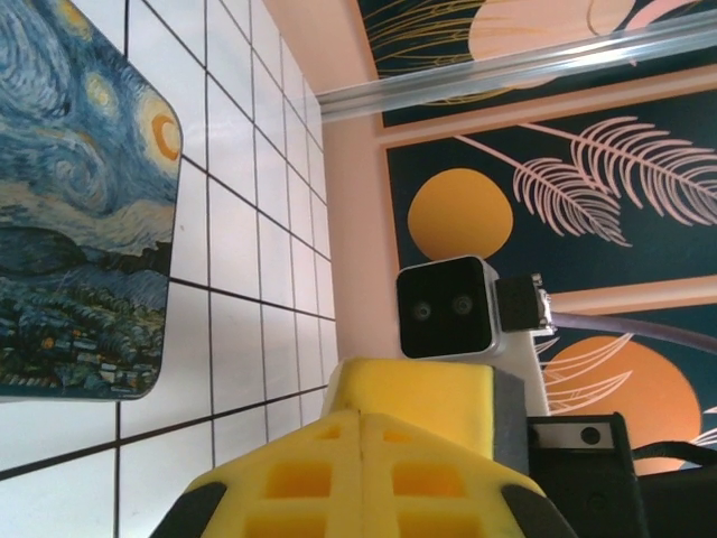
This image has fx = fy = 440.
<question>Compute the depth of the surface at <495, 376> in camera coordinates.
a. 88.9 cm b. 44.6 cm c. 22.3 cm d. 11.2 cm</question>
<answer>d.</answer>
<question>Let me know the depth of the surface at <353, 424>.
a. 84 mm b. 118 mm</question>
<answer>a.</answer>
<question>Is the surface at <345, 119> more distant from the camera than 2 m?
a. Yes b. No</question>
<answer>b.</answer>
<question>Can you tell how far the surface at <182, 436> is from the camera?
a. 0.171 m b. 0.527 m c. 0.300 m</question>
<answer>c.</answer>
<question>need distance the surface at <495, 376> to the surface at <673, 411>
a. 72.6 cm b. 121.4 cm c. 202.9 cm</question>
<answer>a.</answer>
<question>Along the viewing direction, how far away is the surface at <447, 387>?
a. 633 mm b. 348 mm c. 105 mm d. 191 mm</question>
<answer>c.</answer>
